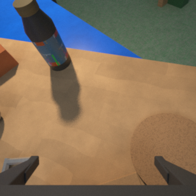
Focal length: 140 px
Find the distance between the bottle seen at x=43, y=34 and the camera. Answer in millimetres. Approx. 208 mm
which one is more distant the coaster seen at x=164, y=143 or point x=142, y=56 Point x=142, y=56
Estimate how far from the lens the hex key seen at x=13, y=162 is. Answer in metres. Approx. 0.203 m
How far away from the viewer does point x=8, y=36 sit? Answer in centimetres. Approx. 36.6 cm
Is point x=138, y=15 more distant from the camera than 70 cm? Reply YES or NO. YES
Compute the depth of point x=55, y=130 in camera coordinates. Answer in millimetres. Approx. 223 mm
